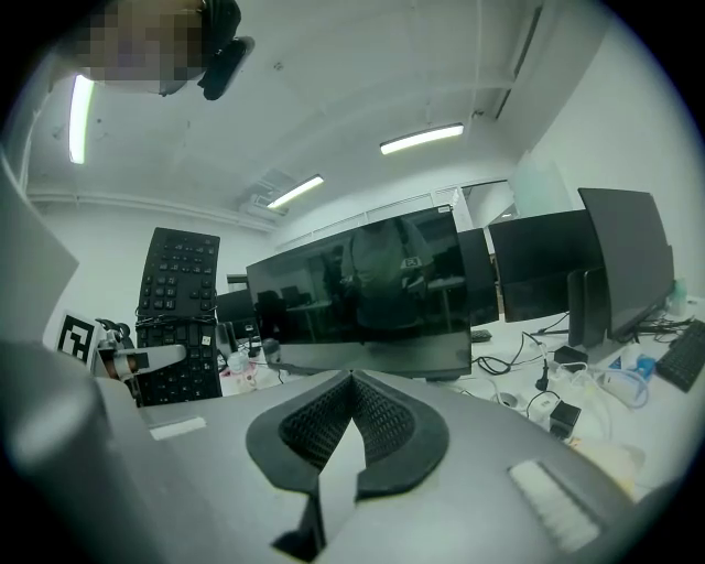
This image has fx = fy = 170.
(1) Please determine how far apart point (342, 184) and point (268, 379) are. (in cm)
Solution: 351.3 cm.
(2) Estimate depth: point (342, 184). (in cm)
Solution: 311.0 cm.
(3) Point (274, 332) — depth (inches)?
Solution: 19.3 in.
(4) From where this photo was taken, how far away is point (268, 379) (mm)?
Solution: 605 mm.
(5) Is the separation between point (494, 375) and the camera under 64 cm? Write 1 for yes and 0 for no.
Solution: 1
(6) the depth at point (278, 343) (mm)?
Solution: 489 mm.
